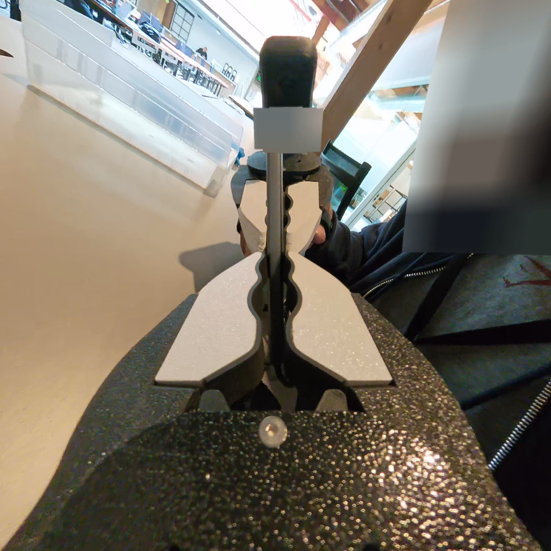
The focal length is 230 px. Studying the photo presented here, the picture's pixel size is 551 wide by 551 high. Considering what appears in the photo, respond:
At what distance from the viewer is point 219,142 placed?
367mm

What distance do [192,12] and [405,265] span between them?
7.168 metres

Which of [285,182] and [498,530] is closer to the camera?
[498,530]

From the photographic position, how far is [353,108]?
1.487 m

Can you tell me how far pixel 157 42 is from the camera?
3694 mm

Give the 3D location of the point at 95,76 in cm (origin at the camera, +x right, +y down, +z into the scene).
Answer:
(-24.7, -27.4, 31.8)

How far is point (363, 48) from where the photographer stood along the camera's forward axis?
52.20 inches

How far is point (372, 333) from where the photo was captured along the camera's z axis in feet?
0.250

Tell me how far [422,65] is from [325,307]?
15.182 feet

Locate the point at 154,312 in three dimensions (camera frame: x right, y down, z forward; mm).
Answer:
(-95, 29, 182)

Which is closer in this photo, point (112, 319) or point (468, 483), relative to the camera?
point (468, 483)

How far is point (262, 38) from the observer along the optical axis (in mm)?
4799

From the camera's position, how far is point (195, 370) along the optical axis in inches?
2.56

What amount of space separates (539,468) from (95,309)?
300 millimetres

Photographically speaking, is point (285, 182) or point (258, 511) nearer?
point (258, 511)

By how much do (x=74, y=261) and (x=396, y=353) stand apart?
217 mm

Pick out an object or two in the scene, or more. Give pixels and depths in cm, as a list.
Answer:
- thin grey hub [274, 208]: 12.8 cm
- counter [89, 268]: 17.7 cm

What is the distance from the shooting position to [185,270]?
9.33 inches
